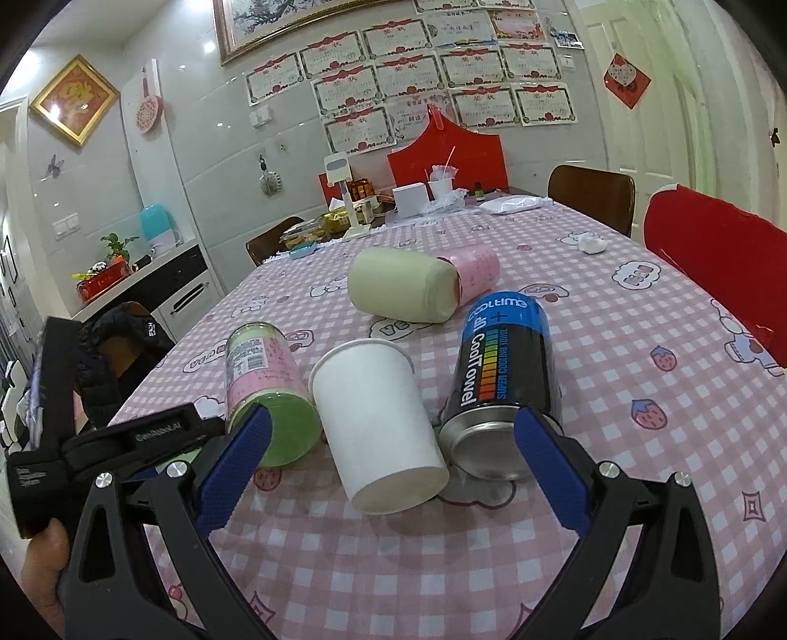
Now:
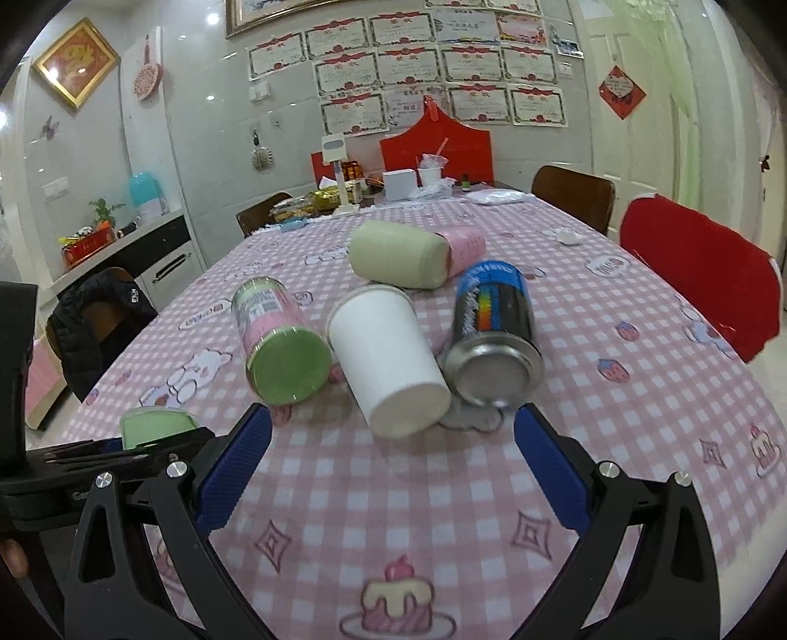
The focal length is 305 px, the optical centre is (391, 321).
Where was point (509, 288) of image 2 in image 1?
[521, 330]
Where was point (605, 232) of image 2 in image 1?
[629, 231]
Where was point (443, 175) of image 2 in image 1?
[454, 186]
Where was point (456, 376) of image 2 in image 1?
[454, 451]
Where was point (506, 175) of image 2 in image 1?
[521, 179]
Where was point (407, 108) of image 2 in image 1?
[412, 119]
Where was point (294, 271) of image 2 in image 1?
[299, 305]
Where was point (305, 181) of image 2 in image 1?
[316, 203]
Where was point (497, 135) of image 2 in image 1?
[506, 138]
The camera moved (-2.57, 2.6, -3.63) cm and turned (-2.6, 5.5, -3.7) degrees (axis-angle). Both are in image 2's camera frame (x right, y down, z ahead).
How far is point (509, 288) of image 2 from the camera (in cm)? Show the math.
Match in image 1: (521, 330)
Lens distortion: too large to triangulate
Depth ≈ 20.4 cm
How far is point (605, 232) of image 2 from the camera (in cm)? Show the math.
Match in image 1: (629, 231)
Lens distortion: too large to triangulate
Depth ≈ 61.0 cm
